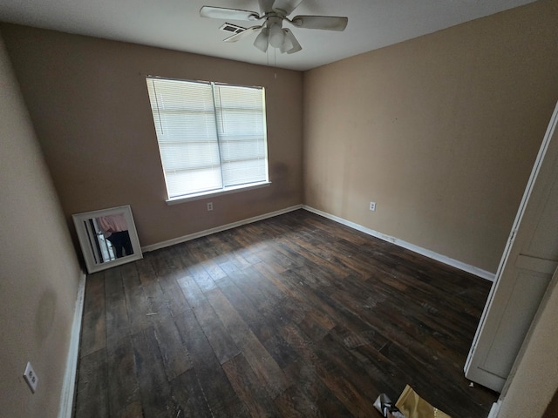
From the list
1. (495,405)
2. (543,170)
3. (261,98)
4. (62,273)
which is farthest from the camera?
(261,98)

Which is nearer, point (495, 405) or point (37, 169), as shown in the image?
point (495, 405)

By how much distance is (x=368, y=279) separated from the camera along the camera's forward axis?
229 centimetres

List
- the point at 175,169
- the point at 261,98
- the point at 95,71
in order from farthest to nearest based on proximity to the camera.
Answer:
1. the point at 261,98
2. the point at 175,169
3. the point at 95,71

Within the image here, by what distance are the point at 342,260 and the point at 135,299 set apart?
219 cm

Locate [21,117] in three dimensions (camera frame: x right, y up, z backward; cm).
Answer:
(-209, 74, -180)

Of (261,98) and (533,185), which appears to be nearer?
(533,185)

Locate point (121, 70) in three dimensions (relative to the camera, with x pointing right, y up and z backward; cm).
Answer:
(-168, 149, -238)

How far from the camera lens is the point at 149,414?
123 centimetres

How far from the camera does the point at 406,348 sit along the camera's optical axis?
1.57 metres

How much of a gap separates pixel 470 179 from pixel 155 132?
11.5ft

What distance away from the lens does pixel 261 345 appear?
162 cm

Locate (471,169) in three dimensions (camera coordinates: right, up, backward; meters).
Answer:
(1.92, 0.40, -2.21)

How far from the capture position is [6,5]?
160 cm

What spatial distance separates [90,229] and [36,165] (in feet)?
2.77

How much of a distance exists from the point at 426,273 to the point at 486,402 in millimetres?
1280

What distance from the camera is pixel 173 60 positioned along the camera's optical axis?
2635mm

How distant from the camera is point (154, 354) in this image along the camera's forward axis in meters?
1.57

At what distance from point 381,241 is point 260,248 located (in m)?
1.68

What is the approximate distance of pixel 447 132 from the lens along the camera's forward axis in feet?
7.59

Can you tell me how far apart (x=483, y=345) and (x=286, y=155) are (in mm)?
3389

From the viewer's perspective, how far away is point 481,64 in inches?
78.6
